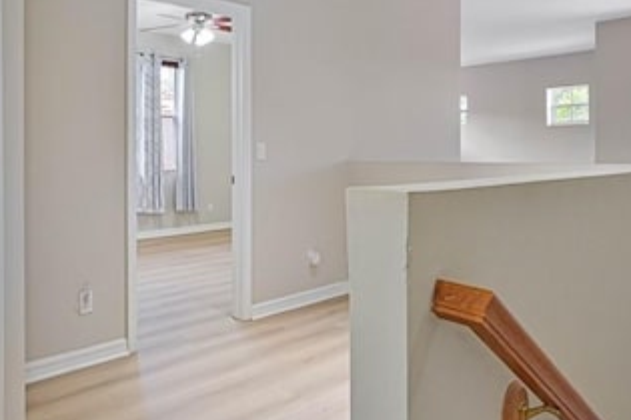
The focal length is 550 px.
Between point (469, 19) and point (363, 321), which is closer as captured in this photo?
point (363, 321)

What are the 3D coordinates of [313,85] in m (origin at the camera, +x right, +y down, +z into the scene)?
(-0.03, -0.95, 4.13)

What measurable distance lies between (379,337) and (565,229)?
713mm

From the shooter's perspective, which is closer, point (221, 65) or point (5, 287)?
point (5, 287)

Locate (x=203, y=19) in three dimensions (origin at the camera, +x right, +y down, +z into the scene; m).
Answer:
(-1.14, -1.93, 5.34)

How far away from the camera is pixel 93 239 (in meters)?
2.88

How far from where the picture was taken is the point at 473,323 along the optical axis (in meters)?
1.06

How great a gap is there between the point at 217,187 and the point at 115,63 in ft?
16.5

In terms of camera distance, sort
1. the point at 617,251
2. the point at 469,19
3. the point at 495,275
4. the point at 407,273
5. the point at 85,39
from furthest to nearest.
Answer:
the point at 469,19 → the point at 85,39 → the point at 617,251 → the point at 495,275 → the point at 407,273

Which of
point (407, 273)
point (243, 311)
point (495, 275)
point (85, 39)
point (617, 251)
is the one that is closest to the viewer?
point (407, 273)

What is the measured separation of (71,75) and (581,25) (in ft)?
22.1

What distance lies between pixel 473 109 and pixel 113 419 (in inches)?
365

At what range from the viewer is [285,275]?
403 cm

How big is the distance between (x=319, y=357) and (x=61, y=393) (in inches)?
53.6

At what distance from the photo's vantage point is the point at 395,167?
4145 millimetres

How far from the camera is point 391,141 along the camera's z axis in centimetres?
496

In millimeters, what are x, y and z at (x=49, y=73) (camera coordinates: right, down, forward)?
(-1332, -684, 2573)

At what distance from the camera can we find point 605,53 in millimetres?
7188

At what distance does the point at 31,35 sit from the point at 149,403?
5.98ft

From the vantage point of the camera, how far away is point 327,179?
4.32 meters

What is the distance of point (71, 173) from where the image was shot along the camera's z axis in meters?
2.74

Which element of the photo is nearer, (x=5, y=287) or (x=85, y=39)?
(x=5, y=287)

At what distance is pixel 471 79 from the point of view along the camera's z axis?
1032 centimetres
